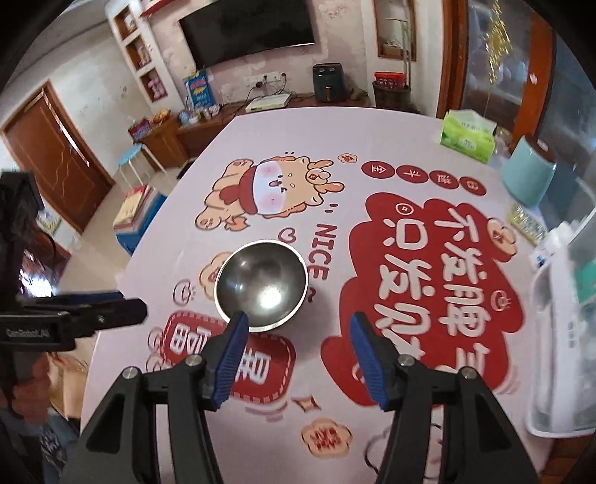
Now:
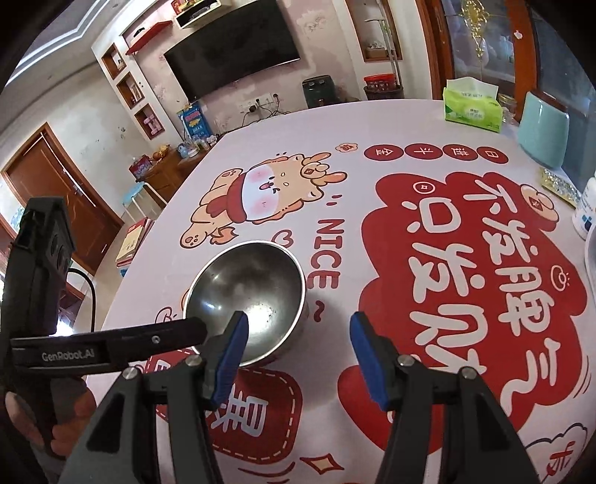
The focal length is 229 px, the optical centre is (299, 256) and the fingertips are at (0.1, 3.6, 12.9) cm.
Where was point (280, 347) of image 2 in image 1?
[285, 323]
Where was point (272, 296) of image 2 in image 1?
[281, 283]
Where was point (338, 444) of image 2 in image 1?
[318, 391]
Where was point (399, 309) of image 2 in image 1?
[367, 301]
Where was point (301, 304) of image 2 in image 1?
[304, 294]
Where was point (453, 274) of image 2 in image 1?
[411, 282]
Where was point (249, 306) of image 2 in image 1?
[263, 289]
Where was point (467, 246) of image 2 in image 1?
[427, 263]
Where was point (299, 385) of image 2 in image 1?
[293, 346]
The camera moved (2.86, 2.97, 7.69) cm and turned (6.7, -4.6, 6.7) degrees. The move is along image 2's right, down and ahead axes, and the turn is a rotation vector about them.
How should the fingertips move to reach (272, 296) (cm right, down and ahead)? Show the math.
In image 1: (281, 283)
Lens distortion: small
With the camera's turn undone = (281, 283) rotated by (-6.7, 4.6, -6.7) degrees = (304, 311)
Parallax in x = 304 - 272 = 32 px
Pixels from centre = 304 - 299 = 5 px
Depth = (focal length * move right - pixels from centre * move ahead) / parallax = (229 * 2.86 - 5 * 7.69) / 32 = (654.94 - 38.45) / 32 = 616.49 / 32 = 19.3 cm
Right of the camera = (x - centre x) * depth / focal length = (272 - 299) * 19.3 / 229 = -2.3 cm
Down from the camera = (y - centre y) * depth / focal length = (296 - 256) * 19.3 / 229 = 3.4 cm
Offset = (right, down, depth) - fingertips = (-2.3, 3.4, 19.3) - (0.1, 3.6, 12.9) = (-2.4, -0.2, 6.4) cm
Between the fingers? no
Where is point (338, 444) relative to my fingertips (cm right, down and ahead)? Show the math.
In image 1: (318, 391)
Lens distortion: too large to triangulate
Estimated depth ~ 12.8 cm
Right of the camera ~ 3.0 cm
Down from the camera ~ 14.3 cm
Offset = (right, down, depth) - fingertips = (3.0, 14.3, 12.8) - (0.1, 3.6, 12.9) = (2.9, 10.7, -0.1) cm
Between the fingers? no
